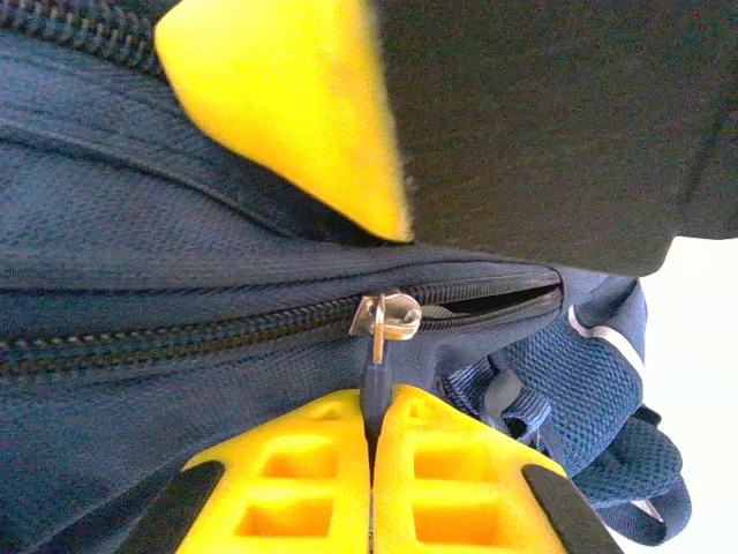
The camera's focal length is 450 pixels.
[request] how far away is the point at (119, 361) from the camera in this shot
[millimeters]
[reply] 65
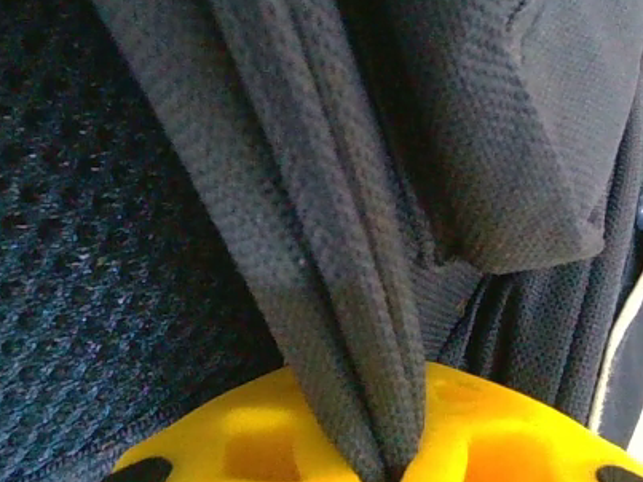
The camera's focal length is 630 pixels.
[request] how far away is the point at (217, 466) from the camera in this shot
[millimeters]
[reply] 66
